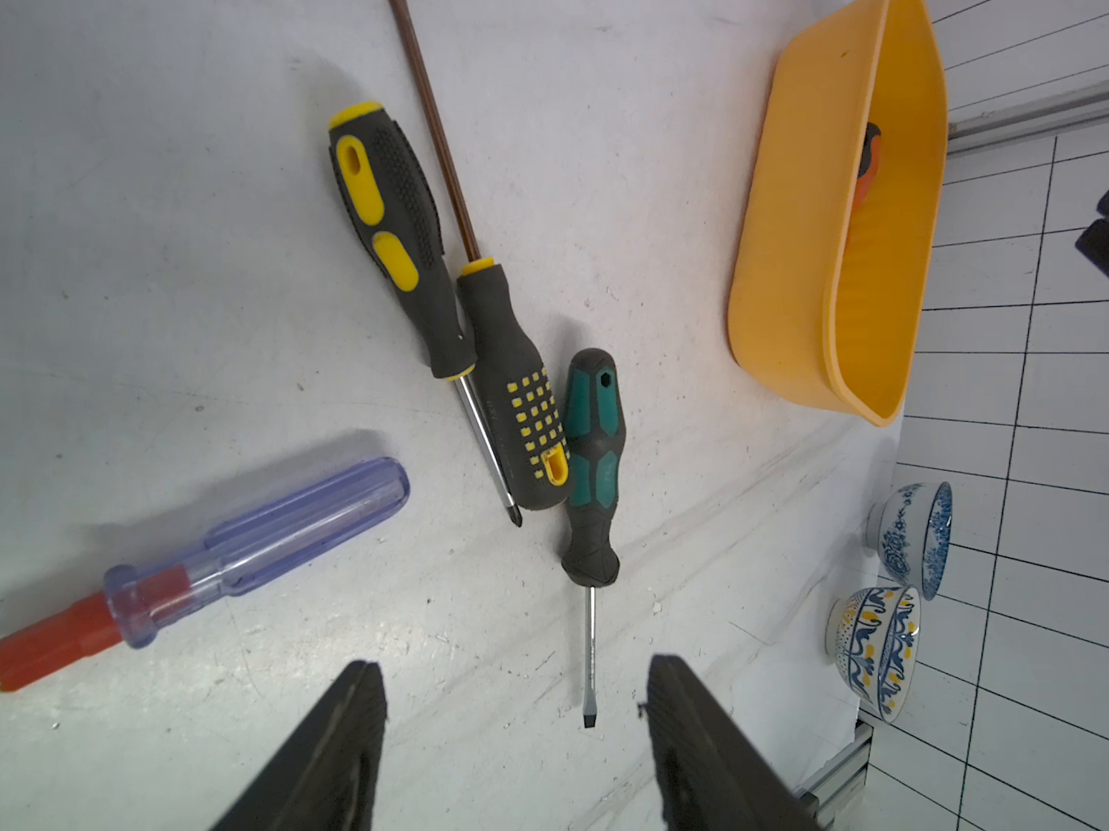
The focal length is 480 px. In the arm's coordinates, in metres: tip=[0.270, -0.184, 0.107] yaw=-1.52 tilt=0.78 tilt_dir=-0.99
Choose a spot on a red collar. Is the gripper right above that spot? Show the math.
Red collar: pixel (60, 643)
Where the gripper would land: (344, 553)
Gap right in the picture ≈ -0.067 m
Gap up in the picture ≈ -0.004 m
Picture right, in the arm's axes = (cos(yaw), sin(yaw)) = (cos(-1.52), sin(-1.52)) = (0.051, -0.999)
Picture up, in the arm's axes = (-sin(yaw), cos(yaw)) = (0.999, 0.051)
Move = gap right × picture right + gap up × picture up = -0.067 × (0.051, -0.999) + (-0.004) × (0.999, 0.051) = (-0.007, 0.067) m
New position = tip + move = (0.270, -0.184) + (-0.007, 0.067) = (0.263, -0.117) m
Distance to move = √((-0.007)² + 0.067²) = 0.067 m
Lined up (within 0.02 m)? 0.067 ≥ 0.02, so no
